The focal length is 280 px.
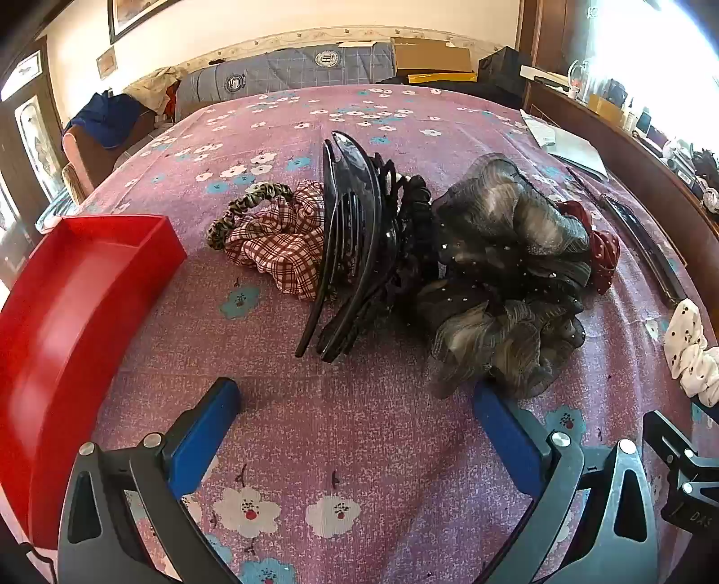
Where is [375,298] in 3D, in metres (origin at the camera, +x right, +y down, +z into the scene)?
(0.006, -0.001, 0.104)

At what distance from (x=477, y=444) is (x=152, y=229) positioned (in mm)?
205

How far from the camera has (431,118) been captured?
0.33 meters

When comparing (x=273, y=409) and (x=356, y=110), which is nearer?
(x=273, y=409)

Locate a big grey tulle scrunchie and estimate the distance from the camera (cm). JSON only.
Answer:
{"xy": [503, 279], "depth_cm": 10.3}

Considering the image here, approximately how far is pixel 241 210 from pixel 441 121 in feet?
1.10

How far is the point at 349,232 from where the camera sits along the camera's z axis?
0.12 m

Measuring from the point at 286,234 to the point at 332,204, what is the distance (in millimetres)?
28

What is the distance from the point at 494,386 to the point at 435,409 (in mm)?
26

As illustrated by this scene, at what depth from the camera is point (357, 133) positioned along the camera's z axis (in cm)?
28.2

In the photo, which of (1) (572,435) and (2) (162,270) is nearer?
(1) (572,435)

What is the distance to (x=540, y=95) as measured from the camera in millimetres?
689

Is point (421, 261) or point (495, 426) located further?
point (421, 261)

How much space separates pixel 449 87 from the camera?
0.87 meters

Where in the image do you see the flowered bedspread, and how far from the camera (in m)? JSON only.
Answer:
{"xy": [337, 427], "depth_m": 0.103}

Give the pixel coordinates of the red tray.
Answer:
[90, 279]

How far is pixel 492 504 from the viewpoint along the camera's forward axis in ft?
0.26

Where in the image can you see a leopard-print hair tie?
(243, 207)

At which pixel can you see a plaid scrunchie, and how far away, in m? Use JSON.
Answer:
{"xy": [274, 247], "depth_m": 0.130}

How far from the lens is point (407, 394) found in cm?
11.1

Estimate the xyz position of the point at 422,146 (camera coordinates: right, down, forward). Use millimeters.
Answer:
(70, -167, 260)

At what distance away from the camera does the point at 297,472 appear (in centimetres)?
9.2
